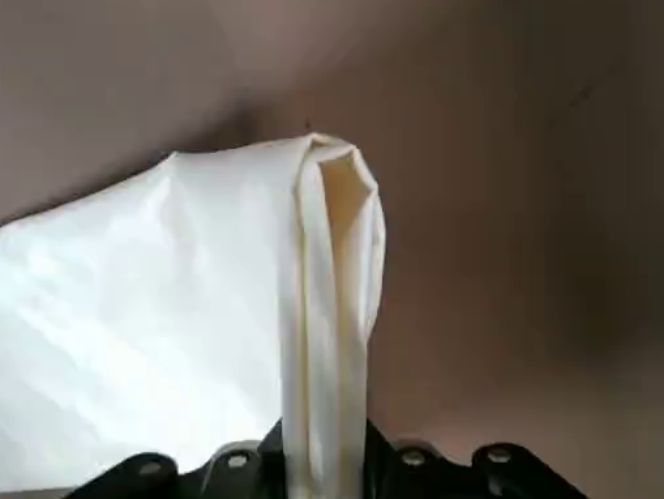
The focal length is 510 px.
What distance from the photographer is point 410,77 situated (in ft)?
0.757

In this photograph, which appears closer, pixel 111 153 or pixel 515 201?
pixel 515 201

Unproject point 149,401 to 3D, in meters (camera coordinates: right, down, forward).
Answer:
(-0.142, 0.118, 0.404)

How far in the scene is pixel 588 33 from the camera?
0.200m

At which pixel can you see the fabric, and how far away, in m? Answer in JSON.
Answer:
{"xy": [136, 337], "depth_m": 0.374}

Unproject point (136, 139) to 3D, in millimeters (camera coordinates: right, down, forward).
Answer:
(-113, -64, 295)

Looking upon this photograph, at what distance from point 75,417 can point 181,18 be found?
354mm

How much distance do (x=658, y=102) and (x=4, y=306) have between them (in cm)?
45.2

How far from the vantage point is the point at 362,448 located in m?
0.116

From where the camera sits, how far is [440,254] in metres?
0.267

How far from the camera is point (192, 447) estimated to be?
1.349ft

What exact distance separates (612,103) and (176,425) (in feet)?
1.216

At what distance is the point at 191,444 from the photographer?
411 mm

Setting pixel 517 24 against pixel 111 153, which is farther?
pixel 111 153

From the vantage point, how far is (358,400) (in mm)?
134

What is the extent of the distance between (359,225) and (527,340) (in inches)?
7.28

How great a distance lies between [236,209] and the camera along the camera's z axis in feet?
0.962
